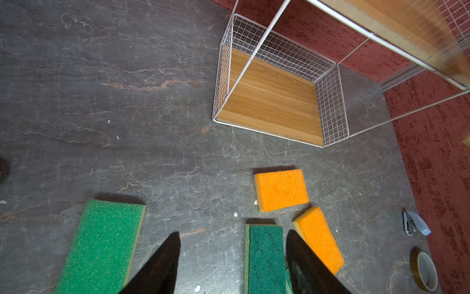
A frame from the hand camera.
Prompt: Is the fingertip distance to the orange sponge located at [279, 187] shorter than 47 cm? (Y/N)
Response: Y

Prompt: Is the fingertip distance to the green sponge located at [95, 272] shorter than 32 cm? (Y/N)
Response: Y

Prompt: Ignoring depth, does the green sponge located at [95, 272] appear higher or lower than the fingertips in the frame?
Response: lower

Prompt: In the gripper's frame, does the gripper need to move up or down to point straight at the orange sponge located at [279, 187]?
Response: down

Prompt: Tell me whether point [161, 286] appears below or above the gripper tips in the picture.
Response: below

